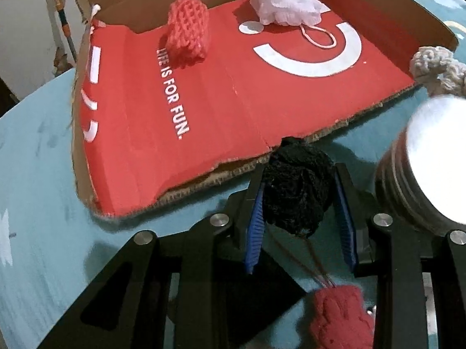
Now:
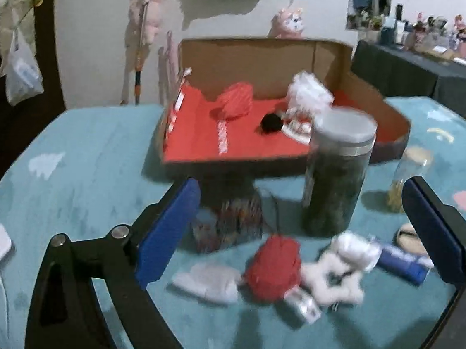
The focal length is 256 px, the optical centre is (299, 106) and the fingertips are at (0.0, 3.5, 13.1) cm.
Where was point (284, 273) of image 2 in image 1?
out of view
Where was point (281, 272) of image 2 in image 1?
out of view
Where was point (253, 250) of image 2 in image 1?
[298, 314]
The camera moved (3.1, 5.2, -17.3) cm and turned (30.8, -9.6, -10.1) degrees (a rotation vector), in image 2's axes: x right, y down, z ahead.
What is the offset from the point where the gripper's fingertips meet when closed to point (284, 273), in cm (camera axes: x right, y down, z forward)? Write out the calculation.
In image 1: out of view, so can't triangulate
Depth: about 17.4 cm
Right of the camera: about -1.2 cm
Down from the camera: about 13.4 cm
From the fingertips = (right, down, depth) - fingertips = (-1.2, 13.4, 17.4) - (0.0, 3.5, 13.1) = (-1.2, 9.9, 4.3) cm
Between the fingers? no
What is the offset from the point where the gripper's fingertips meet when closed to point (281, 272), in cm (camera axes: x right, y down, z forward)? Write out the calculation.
In image 1: out of view, so can't triangulate
Depth: about 17.4 cm
Right of the camera: about -1.4 cm
Down from the camera: about 13.3 cm
From the fingertips = (right, down, depth) - fingertips = (-1.4, 13.3, 17.4) - (0.0, 3.5, 13.1) = (-1.4, 9.8, 4.3) cm
Between the fingers? no
